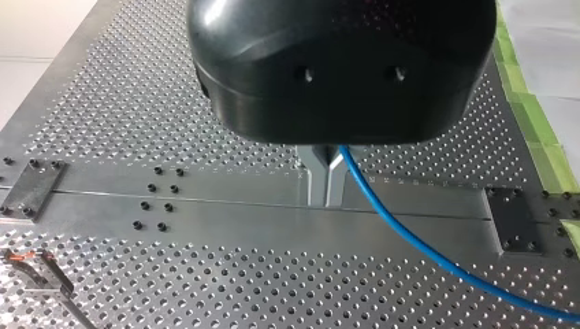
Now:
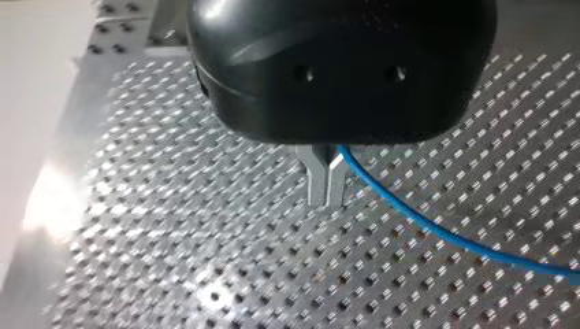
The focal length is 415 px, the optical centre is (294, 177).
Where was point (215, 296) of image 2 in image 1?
out of view
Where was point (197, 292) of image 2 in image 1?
out of view
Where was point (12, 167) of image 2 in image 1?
out of view
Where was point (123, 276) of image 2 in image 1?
out of view
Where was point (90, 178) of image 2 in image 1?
out of view
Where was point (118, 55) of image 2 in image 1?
out of view
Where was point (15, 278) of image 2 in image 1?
out of view
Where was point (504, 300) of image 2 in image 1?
out of view
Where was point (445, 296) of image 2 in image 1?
out of view
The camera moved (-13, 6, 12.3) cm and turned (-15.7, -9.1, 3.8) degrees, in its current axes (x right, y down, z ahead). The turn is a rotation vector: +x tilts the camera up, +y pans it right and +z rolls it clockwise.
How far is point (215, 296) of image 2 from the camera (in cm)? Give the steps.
Same point in image 1: out of view, so can't triangulate
Estimated depth ≈ 32.8 cm
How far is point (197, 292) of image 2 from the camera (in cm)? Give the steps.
Same point in image 1: out of view, so can't triangulate
Estimated depth ≈ 33.1 cm
